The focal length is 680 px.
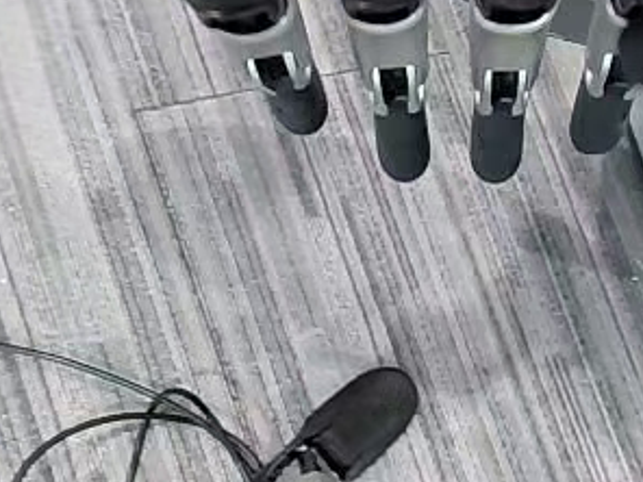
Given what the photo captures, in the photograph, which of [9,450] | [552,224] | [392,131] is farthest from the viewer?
[552,224]

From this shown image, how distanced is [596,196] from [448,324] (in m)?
0.21

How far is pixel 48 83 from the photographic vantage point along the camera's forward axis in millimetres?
619

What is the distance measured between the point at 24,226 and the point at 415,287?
0.31 metres

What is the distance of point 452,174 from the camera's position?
0.65 meters

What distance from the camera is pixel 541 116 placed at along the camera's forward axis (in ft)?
2.22

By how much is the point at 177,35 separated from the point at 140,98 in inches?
2.61

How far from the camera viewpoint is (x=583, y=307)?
0.63 metres

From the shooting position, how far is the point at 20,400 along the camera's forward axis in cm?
56.1

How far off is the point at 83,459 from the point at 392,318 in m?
0.26

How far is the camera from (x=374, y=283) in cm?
61.0

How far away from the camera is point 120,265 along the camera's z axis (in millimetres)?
590

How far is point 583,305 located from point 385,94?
535 millimetres

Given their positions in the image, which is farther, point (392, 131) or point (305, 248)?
point (305, 248)

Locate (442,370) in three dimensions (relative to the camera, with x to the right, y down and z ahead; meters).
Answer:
(0.107, 0.115, 0.596)

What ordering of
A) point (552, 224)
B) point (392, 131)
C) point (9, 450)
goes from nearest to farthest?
point (392, 131), point (9, 450), point (552, 224)

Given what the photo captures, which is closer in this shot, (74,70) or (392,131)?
(392,131)

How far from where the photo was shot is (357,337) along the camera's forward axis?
59.6 cm

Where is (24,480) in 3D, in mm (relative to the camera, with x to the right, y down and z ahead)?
(-210, 177, 549)

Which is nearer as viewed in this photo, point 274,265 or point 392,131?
point 392,131

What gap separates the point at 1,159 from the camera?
600 millimetres

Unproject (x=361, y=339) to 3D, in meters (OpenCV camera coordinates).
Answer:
(0.036, 0.086, 0.596)

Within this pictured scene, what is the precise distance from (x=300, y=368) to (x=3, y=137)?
0.29m
